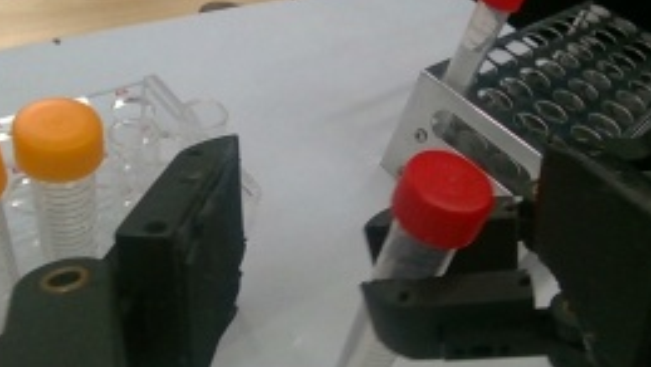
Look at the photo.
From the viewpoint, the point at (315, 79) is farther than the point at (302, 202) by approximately 0.086 m.
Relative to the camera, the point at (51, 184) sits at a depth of 0.138 m.
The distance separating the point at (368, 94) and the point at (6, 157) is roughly 0.257 m.
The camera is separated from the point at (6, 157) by 0.189 m.
